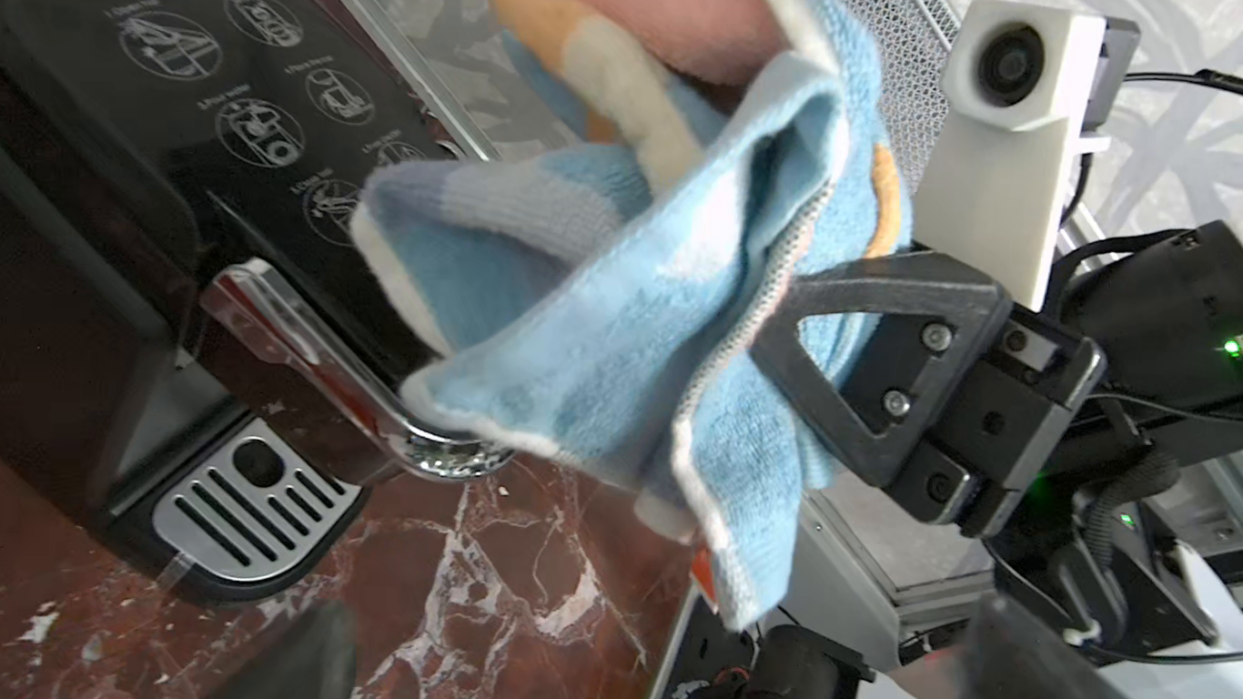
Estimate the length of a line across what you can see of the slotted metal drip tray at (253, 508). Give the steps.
Actual size ≈ 7.2 cm
Opposite edges: (204, 457), (305, 558)
Size in the image = sqrt((305 - 204)^2 + (558 - 457)^2) = 143 px
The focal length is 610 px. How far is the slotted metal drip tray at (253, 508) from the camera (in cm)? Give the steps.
Distance = focal length * actual size / size in the image = 610 * 7.2 / 143 = 30.7 cm
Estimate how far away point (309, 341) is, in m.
0.176
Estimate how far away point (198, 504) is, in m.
0.311
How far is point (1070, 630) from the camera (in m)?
0.232
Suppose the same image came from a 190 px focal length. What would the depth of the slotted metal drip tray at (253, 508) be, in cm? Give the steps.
Distance = focal length * actual size / size in the image = 190 * 7.2 / 143 = 9.6 cm
